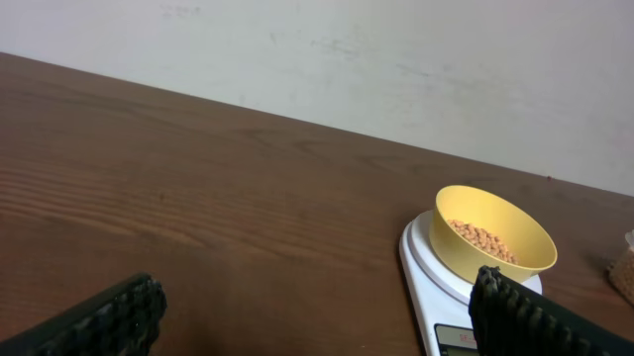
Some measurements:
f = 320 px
Operator: Lateral offset, tool tip to the white scale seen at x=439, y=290? Give it in metres.
Robot: right by 0.114m
Operator: Camera view: the bowl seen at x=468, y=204 left or right of the gripper?
Robot: right
